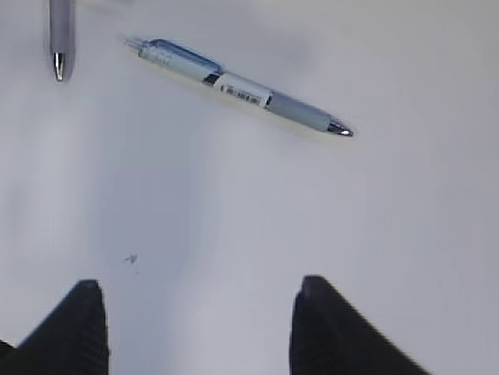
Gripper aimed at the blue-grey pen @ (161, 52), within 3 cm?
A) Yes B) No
A)
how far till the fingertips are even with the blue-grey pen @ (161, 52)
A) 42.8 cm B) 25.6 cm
B)
